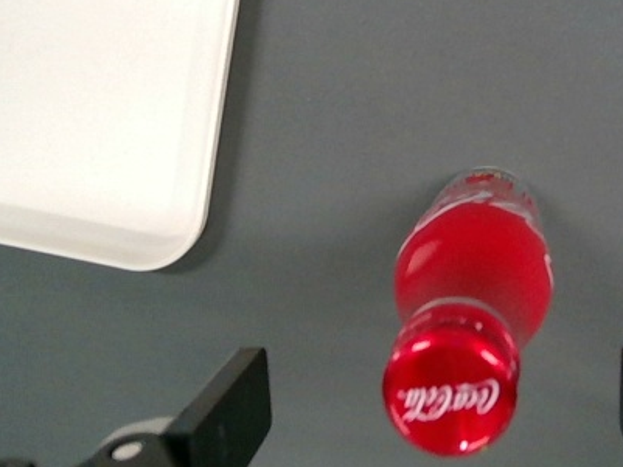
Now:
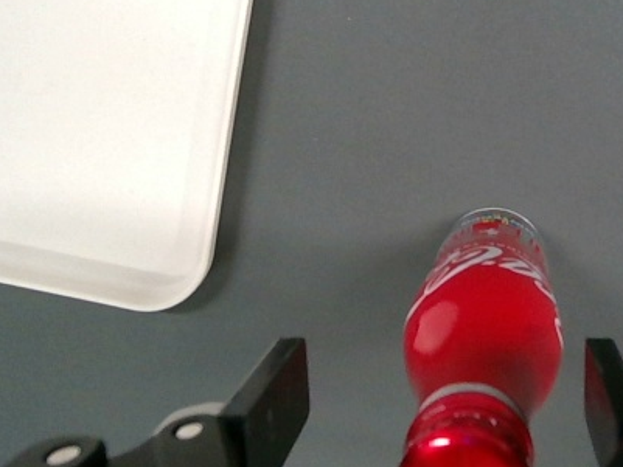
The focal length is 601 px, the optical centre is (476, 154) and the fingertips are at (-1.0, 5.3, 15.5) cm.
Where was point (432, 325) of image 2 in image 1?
[423, 253]
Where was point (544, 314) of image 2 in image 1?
[534, 249]
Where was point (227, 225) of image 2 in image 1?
[221, 186]
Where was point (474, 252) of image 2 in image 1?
[465, 194]
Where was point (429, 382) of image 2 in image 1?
[418, 300]
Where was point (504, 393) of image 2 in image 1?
[492, 307]
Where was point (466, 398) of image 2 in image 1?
[453, 307]
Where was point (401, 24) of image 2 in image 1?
out of view
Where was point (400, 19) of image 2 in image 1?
out of view
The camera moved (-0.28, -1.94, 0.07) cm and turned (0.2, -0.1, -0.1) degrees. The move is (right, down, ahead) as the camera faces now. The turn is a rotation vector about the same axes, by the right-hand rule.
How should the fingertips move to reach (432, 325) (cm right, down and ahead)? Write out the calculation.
Match in image 1: (423, 253)
Lens distortion: small
Without the rotation = (423, 253) rotated by (-0.2, 0.1, 0.1) degrees = (424, 255)
Disparity in y = 255 - 325 = -70 px
Pixels from centre = 255 - 154 = 101 px
Depth = (focal length * move down - pixels from centre * move ahead) / disparity = (601 * (-1.94) - 101 * 0.07) / (-70) = (-1165.94 - 7.07) / (-70) = -1173.01 / (-70) = 16.8 cm
Right of the camera = (x - centre x) * depth / focal length = (432 - 476) * 16.8 / 601 = -1.2 cm
Down from the camera = (y - centre y) * depth / focal length = (325 - 154) * 16.8 / 601 = 4.8 cm
From the fingertips = (right, down, depth) - fingertips = (-1.2, 4.8, 16.8) - (-1.0, 5.3, 15.5) = (-0.2, -0.5, 1.3) cm
Would the fingertips close on that exact spot? maybe
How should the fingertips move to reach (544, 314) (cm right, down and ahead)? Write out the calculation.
Match in image 1: (534, 249)
Lens distortion: small
Without the rotation = (534, 249) rotated by (-0.2, 0.1, 0.1) degrees = (535, 251)
Disparity in y = 251 - 314 = -63 px
Pixels from centre = 251 - 154 = 97 px
Depth = (focal length * move down - pixels from centre * move ahead) / disparity = (601 * (-1.94) - 97 * 0.07) / (-63) = (-1165.94 - 6.79) / (-63) = -1172.73 / (-63) = 18.6 cm
Right of the camera = (x - centre x) * depth / focal length = (544 - 476) * 18.6 / 601 = 2.1 cm
Down from the camera = (y - centre y) * depth / focal length = (314 - 154) * 18.6 / 601 = 5.0 cm
From the fingertips = (right, down, depth) - fingertips = (2.1, 5.0, 18.6) - (-1.0, 5.3, 15.5) = (3.1, -0.3, 3.1) cm
Would the fingertips close on that exact spot? no
